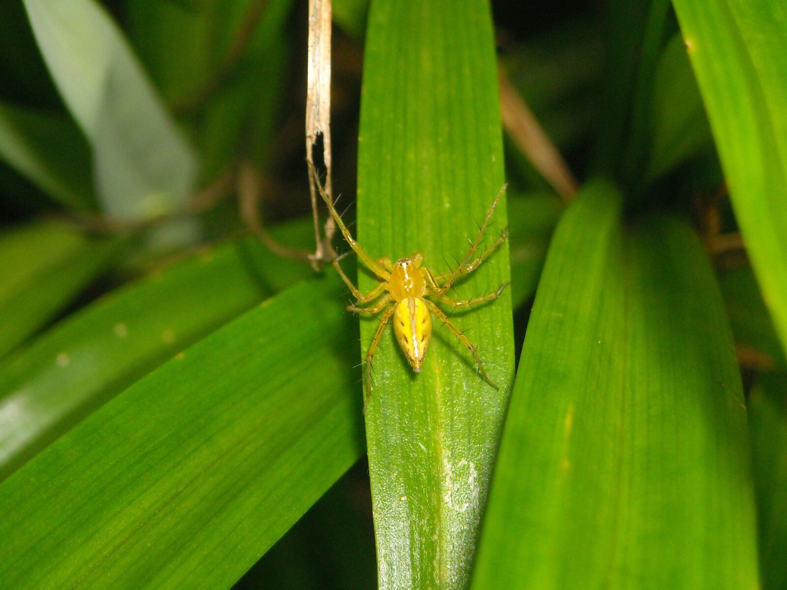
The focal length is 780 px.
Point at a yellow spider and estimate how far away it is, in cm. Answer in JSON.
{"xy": [413, 297], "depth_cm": 6.3}
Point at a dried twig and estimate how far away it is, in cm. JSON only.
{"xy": [533, 139], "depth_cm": 7.4}
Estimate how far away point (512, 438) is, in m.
0.044
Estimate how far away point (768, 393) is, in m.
0.061
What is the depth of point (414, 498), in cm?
4.8
